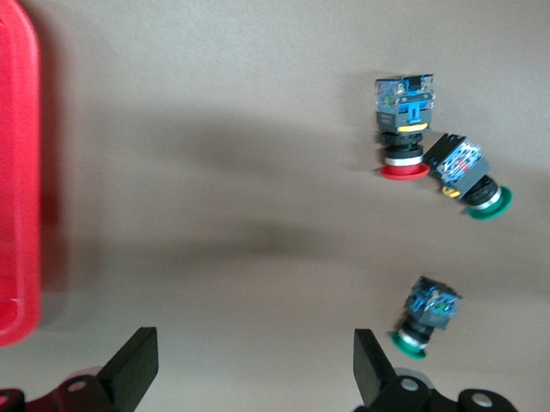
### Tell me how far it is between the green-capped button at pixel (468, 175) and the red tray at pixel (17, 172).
That's roughly 33.7 centimeters.

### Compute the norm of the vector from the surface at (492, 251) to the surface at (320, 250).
18.8 centimeters

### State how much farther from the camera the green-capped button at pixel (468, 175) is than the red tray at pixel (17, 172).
Estimated 5.8 centimeters.

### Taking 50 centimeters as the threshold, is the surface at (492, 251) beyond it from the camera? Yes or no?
no

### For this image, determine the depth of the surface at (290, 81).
Looks like 25.6 centimeters.

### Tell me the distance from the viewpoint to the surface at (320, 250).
It's 31.3 centimeters away.

